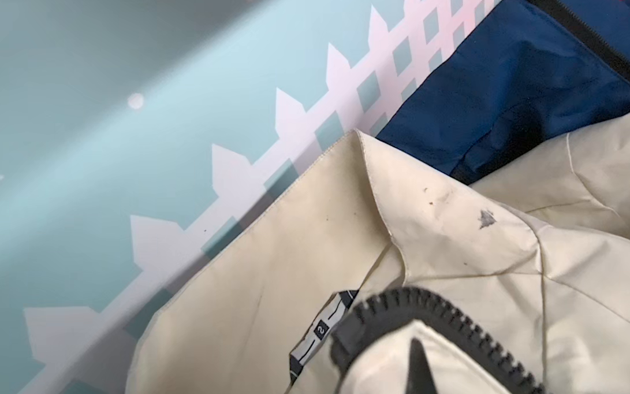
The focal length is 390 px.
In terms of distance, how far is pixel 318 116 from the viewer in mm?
332

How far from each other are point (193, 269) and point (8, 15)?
0.17 m

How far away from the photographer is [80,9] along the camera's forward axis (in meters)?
0.20

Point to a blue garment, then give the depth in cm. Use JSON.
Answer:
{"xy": [543, 60], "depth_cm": 19.8}

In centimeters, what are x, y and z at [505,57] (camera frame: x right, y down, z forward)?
(10.9, -7.4, 19.9)

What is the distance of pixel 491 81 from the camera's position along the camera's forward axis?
0.22 m

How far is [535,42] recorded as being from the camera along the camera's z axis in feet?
0.62

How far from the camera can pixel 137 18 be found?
215mm

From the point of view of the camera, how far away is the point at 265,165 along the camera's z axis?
1.022 feet

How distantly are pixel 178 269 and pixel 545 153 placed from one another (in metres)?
0.25

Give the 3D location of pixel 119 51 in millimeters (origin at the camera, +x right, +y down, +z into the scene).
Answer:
(-99, -72, 216)

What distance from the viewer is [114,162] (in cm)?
23.6

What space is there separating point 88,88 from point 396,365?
20.2cm

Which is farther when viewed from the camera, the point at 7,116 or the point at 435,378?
the point at 7,116

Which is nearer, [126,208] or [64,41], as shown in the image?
[64,41]

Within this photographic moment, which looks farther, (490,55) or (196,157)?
(196,157)

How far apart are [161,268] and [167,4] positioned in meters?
0.15

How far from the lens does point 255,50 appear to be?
0.881 feet

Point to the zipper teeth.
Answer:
(484, 349)
